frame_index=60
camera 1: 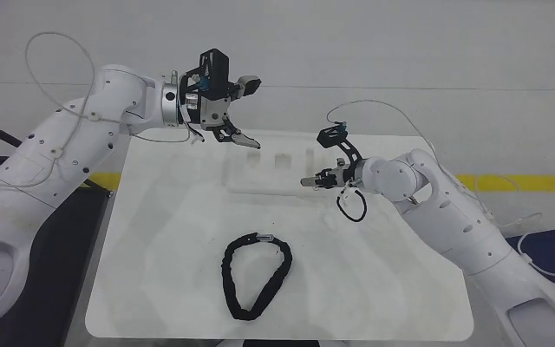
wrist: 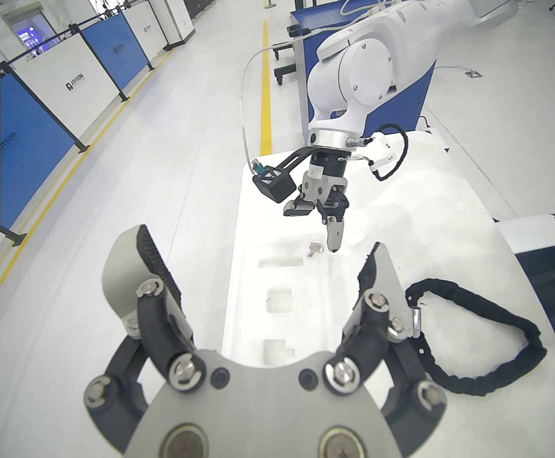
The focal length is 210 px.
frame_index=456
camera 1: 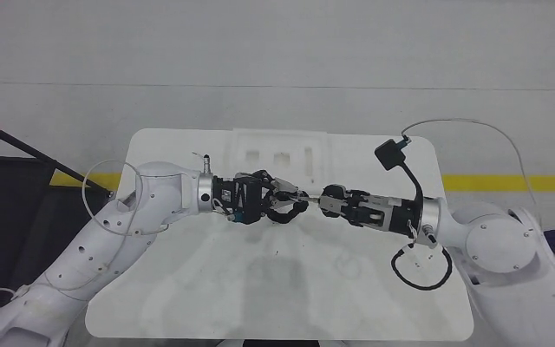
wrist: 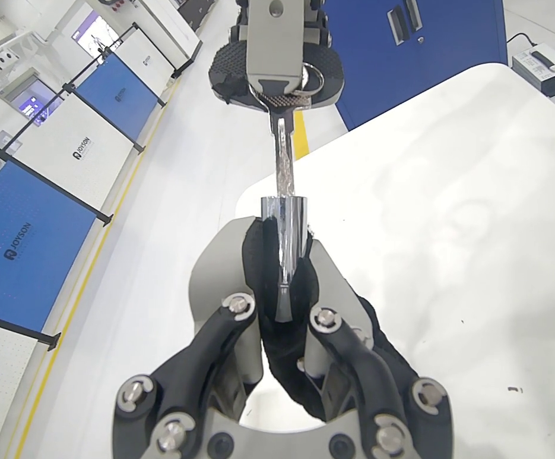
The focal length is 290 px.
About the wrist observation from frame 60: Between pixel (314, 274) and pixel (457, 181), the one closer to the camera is pixel (314, 274).
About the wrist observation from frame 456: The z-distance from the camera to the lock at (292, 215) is 117mm.
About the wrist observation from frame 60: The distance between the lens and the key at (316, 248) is 444mm.
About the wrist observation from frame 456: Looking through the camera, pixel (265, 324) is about 111mm away.
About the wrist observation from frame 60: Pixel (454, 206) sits 463mm from the camera.
